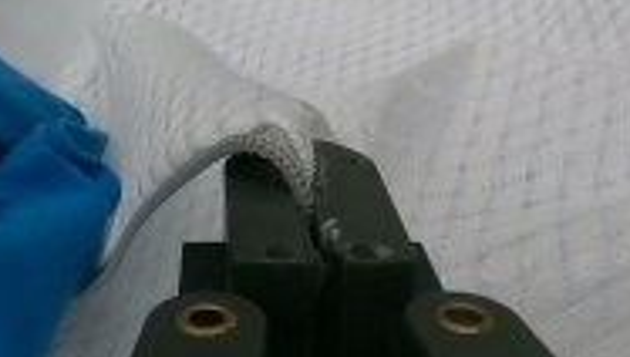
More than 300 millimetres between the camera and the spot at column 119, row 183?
No.
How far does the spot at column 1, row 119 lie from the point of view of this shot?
16.3 centimetres.
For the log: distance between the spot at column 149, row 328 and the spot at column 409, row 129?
13.9 centimetres.
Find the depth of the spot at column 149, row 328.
7.2 centimetres.
